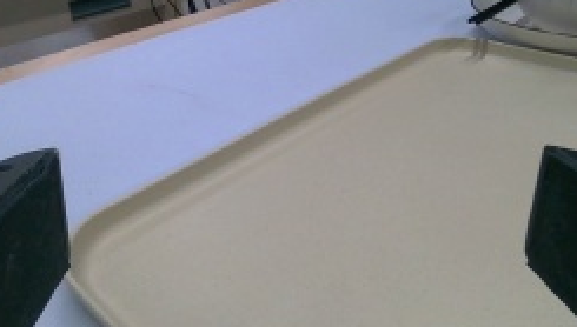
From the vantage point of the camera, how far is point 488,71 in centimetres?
40.6

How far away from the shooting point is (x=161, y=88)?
0.384 meters

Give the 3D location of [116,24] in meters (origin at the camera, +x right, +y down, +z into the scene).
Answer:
(-0.521, -0.421, 1.487)

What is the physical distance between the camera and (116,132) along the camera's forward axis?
1.061 ft

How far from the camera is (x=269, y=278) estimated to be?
0.216 meters

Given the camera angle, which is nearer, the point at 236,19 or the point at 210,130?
the point at 210,130

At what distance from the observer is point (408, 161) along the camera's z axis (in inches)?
11.62

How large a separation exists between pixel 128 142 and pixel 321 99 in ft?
0.422

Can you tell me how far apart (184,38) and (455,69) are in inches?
9.75

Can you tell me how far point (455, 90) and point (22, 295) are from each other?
0.349 m

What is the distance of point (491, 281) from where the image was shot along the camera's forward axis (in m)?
0.218

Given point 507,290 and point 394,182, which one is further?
point 394,182

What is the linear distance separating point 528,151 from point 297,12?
322mm

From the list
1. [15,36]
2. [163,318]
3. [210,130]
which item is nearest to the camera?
[163,318]

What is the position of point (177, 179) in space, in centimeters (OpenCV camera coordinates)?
(-5.8, 0.8, 26.4)

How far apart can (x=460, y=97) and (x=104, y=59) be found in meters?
0.294

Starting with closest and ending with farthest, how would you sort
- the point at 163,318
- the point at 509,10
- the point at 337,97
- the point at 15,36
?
the point at 163,318
the point at 337,97
the point at 509,10
the point at 15,36

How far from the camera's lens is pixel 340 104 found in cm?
35.5

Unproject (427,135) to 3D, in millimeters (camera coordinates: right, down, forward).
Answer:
(84, -18, 322)

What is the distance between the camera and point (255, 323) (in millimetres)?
196

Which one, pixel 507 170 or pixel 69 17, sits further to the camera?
pixel 69 17

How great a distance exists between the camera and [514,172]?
11.31 inches

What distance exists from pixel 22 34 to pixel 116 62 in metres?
1.078
